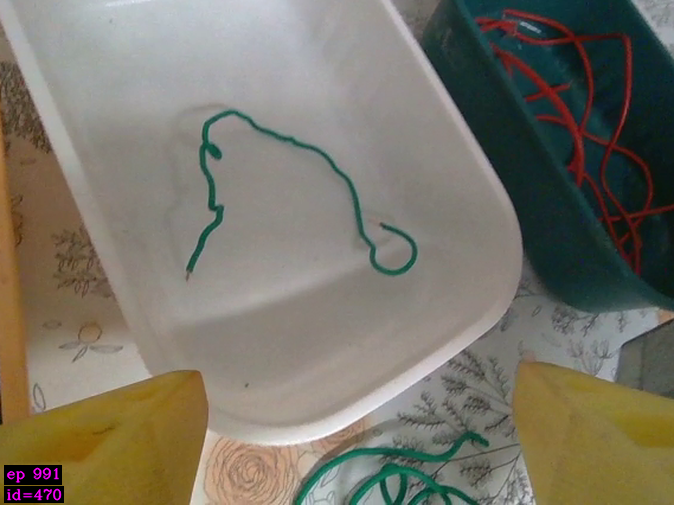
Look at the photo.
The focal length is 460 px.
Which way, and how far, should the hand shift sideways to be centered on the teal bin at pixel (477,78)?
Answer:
right: 6.9 centimetres
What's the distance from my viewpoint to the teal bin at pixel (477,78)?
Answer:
around 25.9 centimetres
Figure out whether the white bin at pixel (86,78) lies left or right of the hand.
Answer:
left
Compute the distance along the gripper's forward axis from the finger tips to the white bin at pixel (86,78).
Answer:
around 16.1 centimetres
